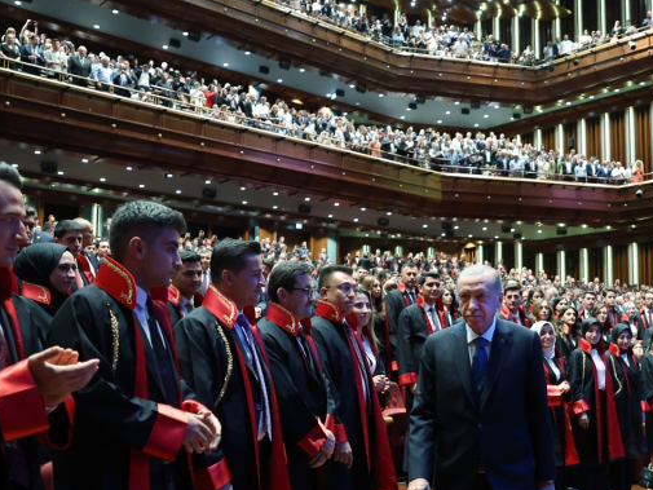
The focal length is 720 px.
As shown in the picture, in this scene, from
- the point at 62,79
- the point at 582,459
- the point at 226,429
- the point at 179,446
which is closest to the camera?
the point at 179,446

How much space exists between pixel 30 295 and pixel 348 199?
11507mm

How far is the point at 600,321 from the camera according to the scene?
5267 mm

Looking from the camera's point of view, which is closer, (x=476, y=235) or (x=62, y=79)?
(x=62, y=79)

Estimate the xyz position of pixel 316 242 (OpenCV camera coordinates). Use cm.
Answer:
(-23, -6, 1625)

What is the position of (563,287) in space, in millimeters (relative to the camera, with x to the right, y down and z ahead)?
(3802, 686, 11393)

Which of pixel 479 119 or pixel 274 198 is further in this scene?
pixel 479 119

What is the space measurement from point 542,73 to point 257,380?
54.4 feet

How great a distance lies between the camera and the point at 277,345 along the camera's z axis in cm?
250

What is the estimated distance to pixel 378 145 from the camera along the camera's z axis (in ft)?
45.5

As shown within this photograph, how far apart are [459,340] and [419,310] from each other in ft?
7.68

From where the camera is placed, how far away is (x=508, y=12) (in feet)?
64.8

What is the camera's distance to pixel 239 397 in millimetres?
2121

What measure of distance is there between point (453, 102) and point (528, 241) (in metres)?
4.61

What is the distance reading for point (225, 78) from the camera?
14993 millimetres

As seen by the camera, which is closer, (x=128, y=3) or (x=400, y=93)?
(x=128, y=3)

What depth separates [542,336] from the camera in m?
4.33

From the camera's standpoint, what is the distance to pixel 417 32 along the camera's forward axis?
1711 cm

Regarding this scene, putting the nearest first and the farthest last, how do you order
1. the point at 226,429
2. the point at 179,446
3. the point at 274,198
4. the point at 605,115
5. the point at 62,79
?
1. the point at 179,446
2. the point at 226,429
3. the point at 62,79
4. the point at 274,198
5. the point at 605,115

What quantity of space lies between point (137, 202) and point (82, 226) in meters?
1.67

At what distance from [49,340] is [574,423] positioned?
397 centimetres

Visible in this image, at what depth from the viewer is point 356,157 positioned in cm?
1327

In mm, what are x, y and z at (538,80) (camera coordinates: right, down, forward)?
(5157, -3993, 17252)
